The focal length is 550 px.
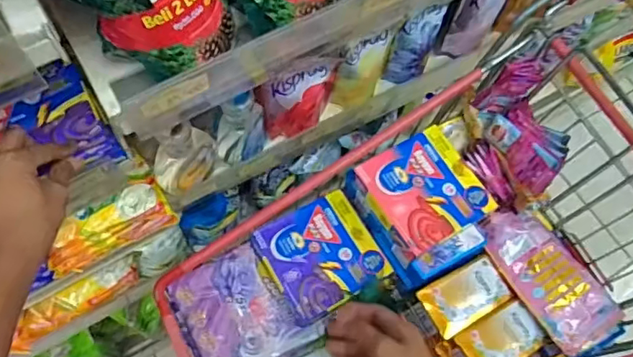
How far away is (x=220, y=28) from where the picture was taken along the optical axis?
50.7 cm

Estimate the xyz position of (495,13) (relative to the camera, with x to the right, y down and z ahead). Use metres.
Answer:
(0.264, -0.244, 0.812)

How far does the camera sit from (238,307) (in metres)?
0.687

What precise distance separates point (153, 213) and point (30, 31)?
36.4 cm

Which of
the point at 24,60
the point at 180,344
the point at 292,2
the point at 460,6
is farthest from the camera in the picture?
the point at 460,6

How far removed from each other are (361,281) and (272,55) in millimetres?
300

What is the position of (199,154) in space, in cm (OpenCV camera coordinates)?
(-15.3, -3.2, 71.8)

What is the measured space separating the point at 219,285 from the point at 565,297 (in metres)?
0.438

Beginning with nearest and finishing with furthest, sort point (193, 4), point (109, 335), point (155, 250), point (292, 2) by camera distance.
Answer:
1. point (193, 4)
2. point (292, 2)
3. point (155, 250)
4. point (109, 335)

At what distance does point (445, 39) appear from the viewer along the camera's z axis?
2.809 feet

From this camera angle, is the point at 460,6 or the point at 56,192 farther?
the point at 460,6

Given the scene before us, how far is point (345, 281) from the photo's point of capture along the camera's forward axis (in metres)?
0.704

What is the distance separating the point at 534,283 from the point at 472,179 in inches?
5.96

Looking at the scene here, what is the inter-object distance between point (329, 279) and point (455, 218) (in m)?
0.177

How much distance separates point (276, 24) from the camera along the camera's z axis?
1.748 feet

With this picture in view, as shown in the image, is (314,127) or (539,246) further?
(314,127)

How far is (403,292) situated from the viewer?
698 millimetres

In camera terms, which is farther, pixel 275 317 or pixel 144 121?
pixel 275 317

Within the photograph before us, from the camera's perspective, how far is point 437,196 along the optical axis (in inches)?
27.57

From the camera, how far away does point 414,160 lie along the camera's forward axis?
714 mm

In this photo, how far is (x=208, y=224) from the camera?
865 millimetres

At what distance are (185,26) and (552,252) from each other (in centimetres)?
53.7

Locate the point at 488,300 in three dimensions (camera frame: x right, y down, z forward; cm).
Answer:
(21.1, 15.0, 67.5)
